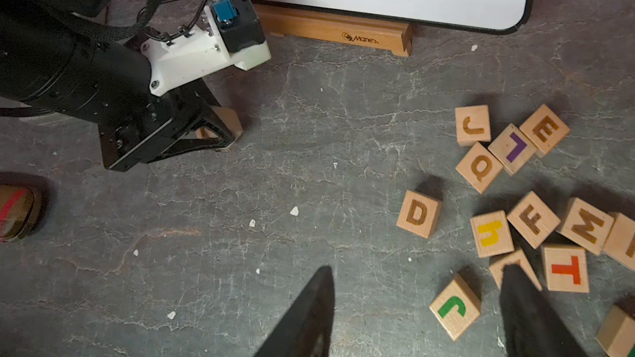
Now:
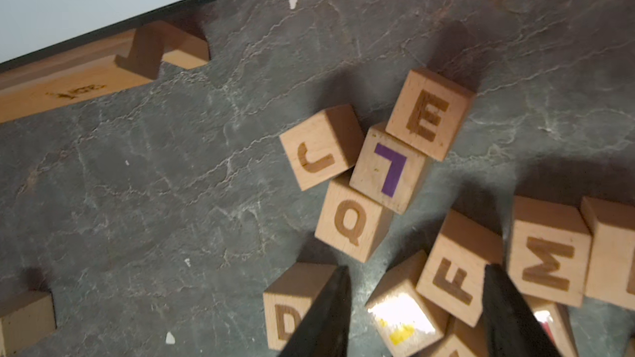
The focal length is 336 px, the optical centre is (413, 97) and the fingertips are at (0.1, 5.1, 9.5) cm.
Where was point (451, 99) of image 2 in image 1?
[561, 126]
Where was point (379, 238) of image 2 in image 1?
[491, 184]
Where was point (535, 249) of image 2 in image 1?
[583, 216]
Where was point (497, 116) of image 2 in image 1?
[571, 151]
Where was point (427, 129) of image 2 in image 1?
[543, 135]
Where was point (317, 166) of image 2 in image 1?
[473, 132]
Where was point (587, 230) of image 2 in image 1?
[613, 216]
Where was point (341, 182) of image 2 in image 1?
[483, 145]
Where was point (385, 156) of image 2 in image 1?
[515, 140]
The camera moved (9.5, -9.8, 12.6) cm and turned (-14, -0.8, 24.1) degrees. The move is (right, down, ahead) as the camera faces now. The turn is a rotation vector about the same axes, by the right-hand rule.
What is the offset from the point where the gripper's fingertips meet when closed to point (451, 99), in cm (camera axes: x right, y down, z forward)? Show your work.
Match in image 1: (561, 126)
Lens distortion: small
Without the rotation = (561, 126) rotated by (14, 0.8, -24.1) degrees = (553, -21)
Parallax in y = -21 − 99 = -120 px
Pixels from centre = -21 − 97 = -118 px
Depth = (focal length × move down − pixels from centre × move ahead) / parallax = (336 × (-9.8) − (-118) × 12.6) / (-120) = (-3292.8 − (-1486.8)) / (-120) = -1806 / (-120) = 15.1 cm
Right of the camera = (x − centre x) × depth / focal length = (451 − 413) × 15.1 / 336 = 1.7 cm
Down from the camera = (y − centre y) × depth / focal length = (99 − 97) × 15.1 / 336 = 0.1 cm
From the fingertips = (right, down, depth) − fingertips = (1.7, 0.1, 15.1) − (0.1, 5.1, 9.5) = (1.6, -5.0, 5.6) cm
Between the fingers? no
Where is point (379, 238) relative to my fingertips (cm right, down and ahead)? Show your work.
Match in image 1: (491, 184)
Lens distortion: small
Without the rotation = (491, 184) rotated by (14, 0.8, -24.1) degrees = (506, 63)
Parallax in y = 63 − 238 = -175 px
Pixels from centre = 63 − 97 = -34 px
Depth = (focal length × move down − pixels from centre × move ahead) / parallax = (336 × (-9.8) − (-34) × 12.6) / (-175) = (-3292.8 − (-428.4)) / (-175) = -2864.4 / (-175) = 16.4 cm
Right of the camera ≈ -1.7 cm
Down from the camera ≈ 6.4 cm
From the fingertips = (right, down, depth) − fingertips = (-1.7, 6.4, 16.4) − (0.1, 5.1, 9.5) = (-1.8, 1.3, 6.9) cm
Between the fingers? no
